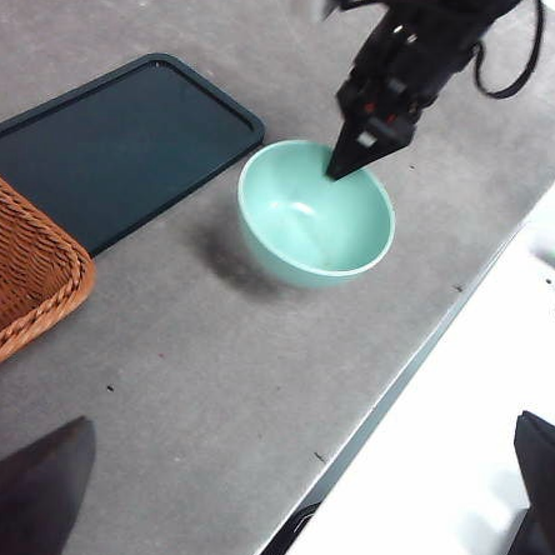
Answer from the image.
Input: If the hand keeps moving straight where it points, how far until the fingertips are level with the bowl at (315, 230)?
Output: approximately 39.0 centimeters
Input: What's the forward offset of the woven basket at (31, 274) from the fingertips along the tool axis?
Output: approximately 28.7 centimeters
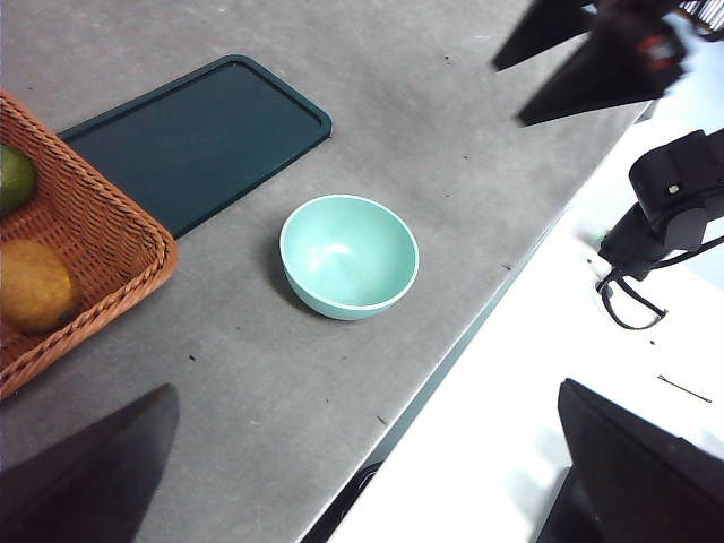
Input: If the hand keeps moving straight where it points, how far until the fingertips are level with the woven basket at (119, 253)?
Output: approximately 28.8 centimeters
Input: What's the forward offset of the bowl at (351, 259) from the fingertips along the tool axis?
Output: approximately 35.7 centimeters
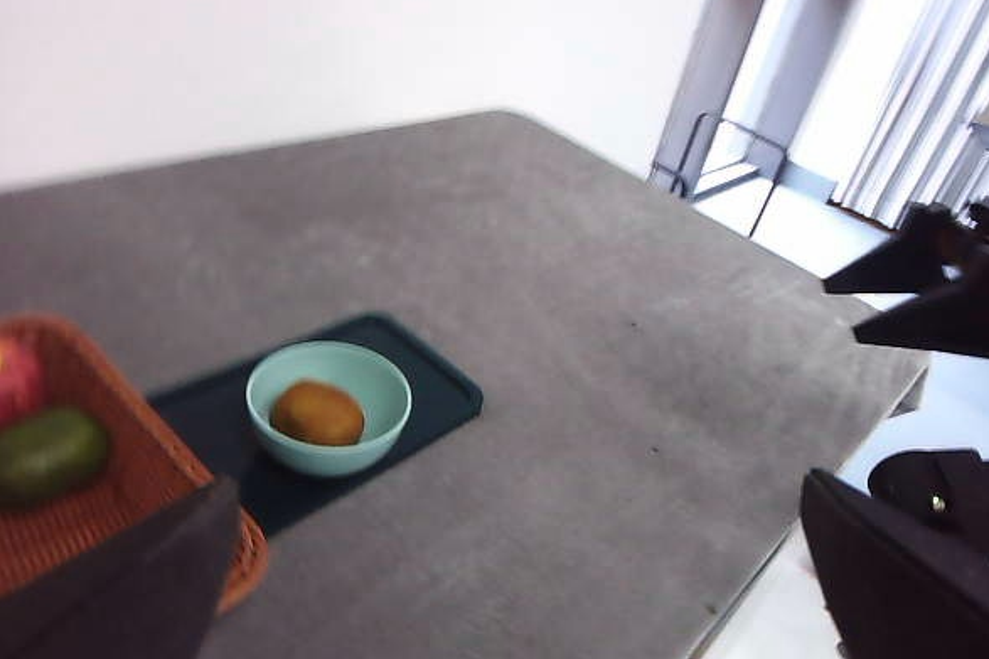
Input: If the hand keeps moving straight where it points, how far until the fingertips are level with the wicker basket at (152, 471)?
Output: approximately 32.4 centimeters
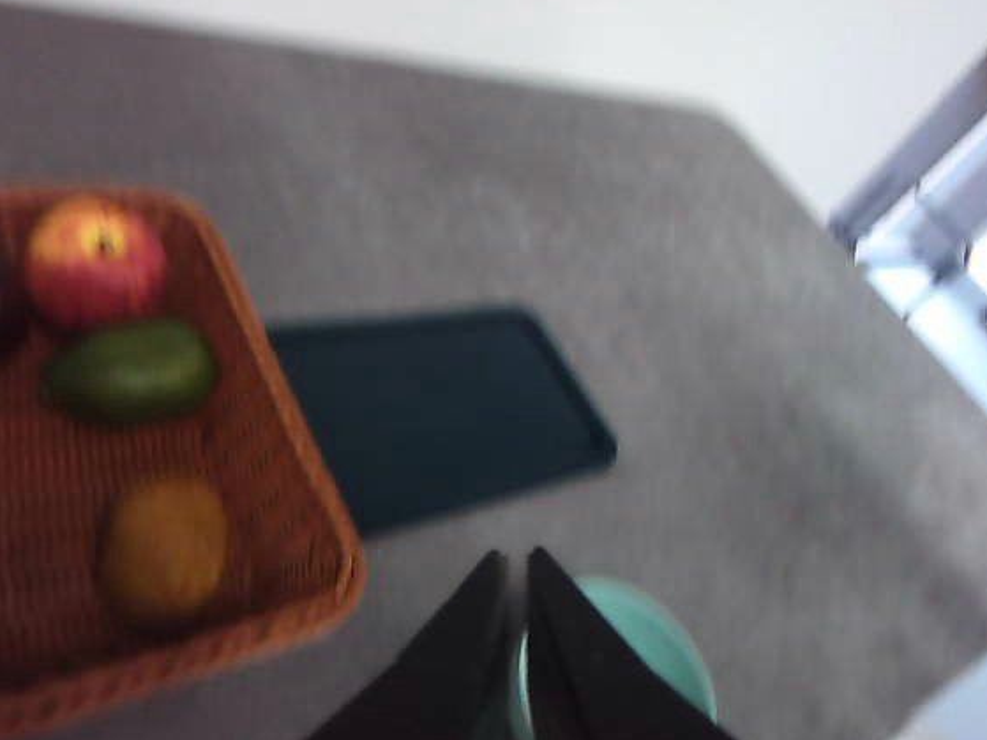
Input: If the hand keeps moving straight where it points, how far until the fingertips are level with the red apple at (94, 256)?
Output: approximately 30.6 centimeters
